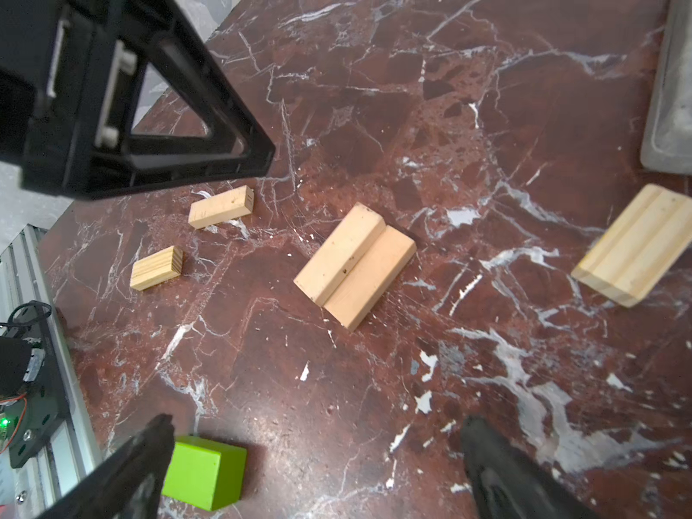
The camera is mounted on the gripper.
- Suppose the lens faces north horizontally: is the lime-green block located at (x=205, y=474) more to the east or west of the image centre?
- west
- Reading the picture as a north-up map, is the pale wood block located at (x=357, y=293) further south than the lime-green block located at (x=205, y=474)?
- no
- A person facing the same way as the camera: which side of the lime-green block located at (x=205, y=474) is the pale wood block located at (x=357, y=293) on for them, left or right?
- right
